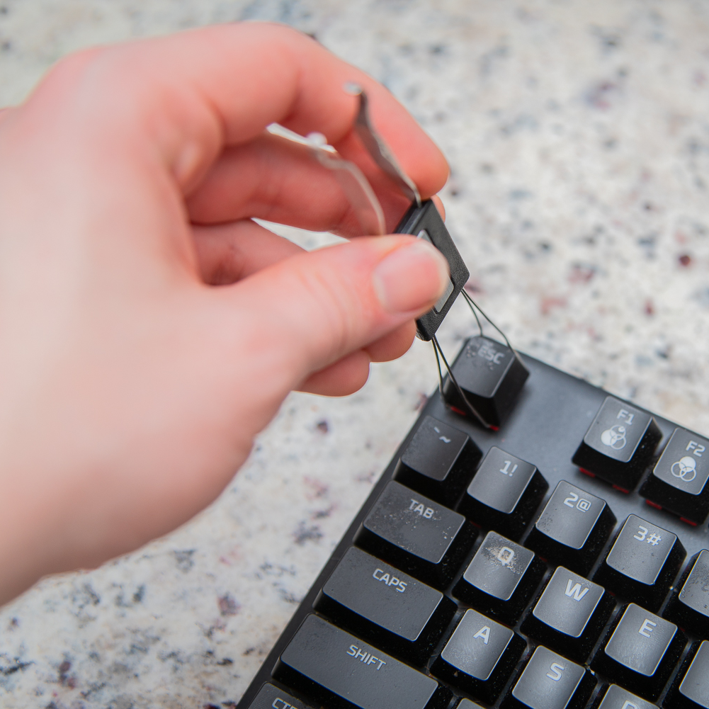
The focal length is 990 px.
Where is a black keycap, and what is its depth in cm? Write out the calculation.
Location: (384, 606)
Edge pixels: (329, 579), (440, 634)
Size in pixels = sqrt((440 - 329)**2 + (634 - 579)**2) = 124 px
True size ~ 2.8 cm
Distance from the camera = focal length * true size / size in pixels = 990 * 2.8 / 124 = 22.4 cm
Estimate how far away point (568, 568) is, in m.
0.23
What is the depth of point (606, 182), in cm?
30.3
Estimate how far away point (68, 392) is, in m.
0.18
